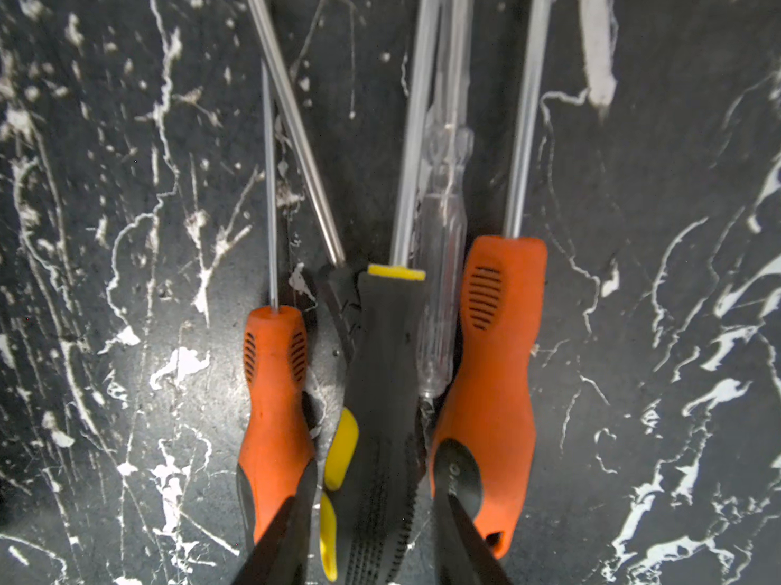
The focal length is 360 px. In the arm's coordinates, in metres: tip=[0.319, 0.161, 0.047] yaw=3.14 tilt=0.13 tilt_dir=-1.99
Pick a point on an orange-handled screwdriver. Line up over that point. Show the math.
Orange-handled screwdriver: at (484, 435)
Going straight down, the gripper lands at: (376, 513)
Error right in the image ≈ 0.030 m
Error up in the image ≈ 0.016 m
Image right, in the arm's axes = (cos(yaw), sin(yaw)) = (cos(3.14), sin(3.14)) = (-1.000, 0.002)
Image up, in the arm's axes = (-sin(yaw), cos(yaw)) = (-0.002, -1.000)
Move = error right * image right + error up * image up = 0.030 * (-1.000, 0.002) + 0.016 * (-0.002, -1.000) = (-0.030, -0.016) m
Target = tip + move = (0.319, 0.161) + (-0.030, -0.016) = (0.289, 0.145) m
Distance to move = sqrt((-0.030)^2 + (-0.016)^2) = 0.034 m
Lined up already (within 0.02 m)? 0.034 >= 0.02, so no
